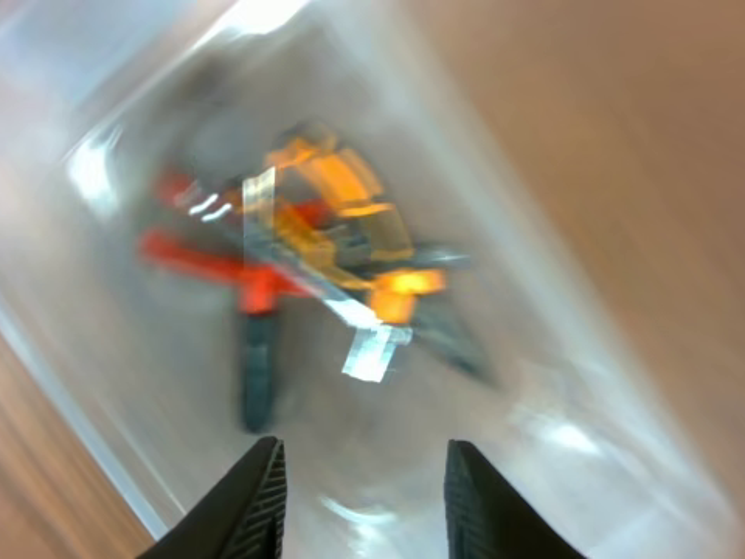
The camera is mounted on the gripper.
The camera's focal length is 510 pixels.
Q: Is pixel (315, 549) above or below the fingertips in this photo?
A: below
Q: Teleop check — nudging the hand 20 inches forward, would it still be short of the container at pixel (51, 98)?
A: no
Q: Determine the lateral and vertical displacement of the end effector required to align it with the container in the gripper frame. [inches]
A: 7.3 left / 1.8 up
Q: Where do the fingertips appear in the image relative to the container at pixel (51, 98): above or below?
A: below
